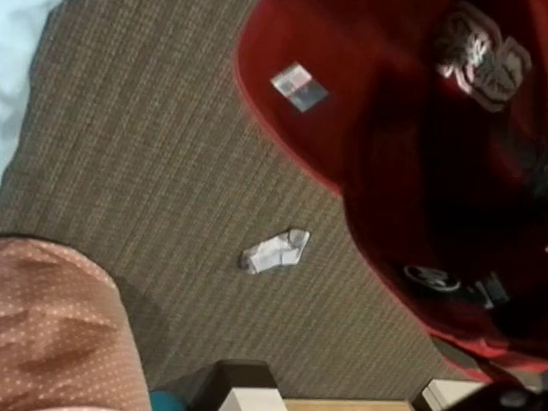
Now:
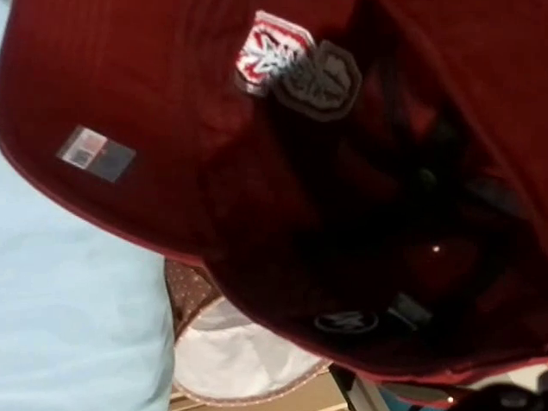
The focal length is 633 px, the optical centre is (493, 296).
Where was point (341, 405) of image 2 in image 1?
out of view
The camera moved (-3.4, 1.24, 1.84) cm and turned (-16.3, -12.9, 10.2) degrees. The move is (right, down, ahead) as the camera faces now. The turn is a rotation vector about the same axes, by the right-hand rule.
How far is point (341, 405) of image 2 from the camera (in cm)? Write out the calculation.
Match in image 1: out of view, so can't triangulate
Depth by eye ≈ 137.4 cm
